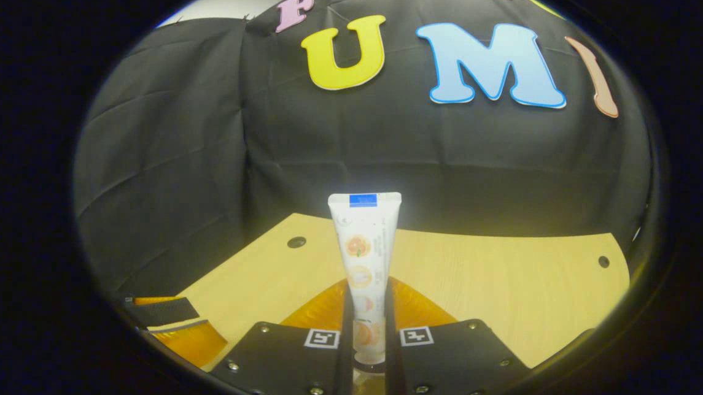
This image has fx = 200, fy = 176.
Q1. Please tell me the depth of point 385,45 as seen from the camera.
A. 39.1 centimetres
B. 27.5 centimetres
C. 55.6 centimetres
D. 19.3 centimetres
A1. A.

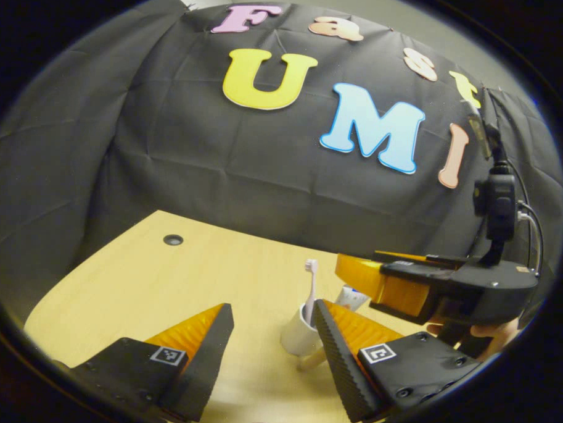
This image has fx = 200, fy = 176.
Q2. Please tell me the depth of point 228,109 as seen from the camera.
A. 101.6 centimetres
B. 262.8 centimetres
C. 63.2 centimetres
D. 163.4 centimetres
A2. C.

